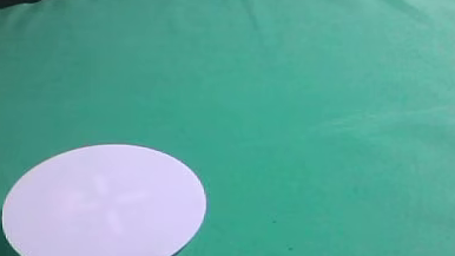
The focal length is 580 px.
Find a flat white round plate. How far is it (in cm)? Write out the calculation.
Position in the image: (103, 209)
Opposite edges: (1, 218), (205, 203)
Size in pixels = √((205 − 1)² + (218 − 203)²) = 205 px
Real size ≈ 11.7 cm
Distance from the camera = focal length × real size / size in pixels = 580 × 11.7 / 205 = 33.1 cm
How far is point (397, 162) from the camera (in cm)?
35.9
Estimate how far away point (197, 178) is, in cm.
36.3
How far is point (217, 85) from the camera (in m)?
0.460
